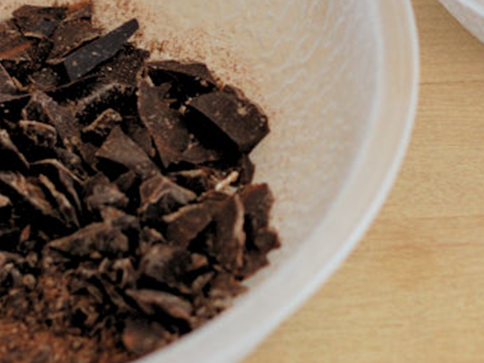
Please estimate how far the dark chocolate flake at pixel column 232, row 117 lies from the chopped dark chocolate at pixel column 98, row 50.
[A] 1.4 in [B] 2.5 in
A
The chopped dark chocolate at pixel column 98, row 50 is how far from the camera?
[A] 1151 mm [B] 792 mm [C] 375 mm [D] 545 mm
C
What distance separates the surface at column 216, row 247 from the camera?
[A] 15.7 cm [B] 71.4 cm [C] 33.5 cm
C
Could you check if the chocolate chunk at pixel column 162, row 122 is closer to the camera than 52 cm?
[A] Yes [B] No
A
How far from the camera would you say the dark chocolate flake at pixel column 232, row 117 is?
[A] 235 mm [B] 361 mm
B
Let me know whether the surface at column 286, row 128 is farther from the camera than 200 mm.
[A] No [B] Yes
B
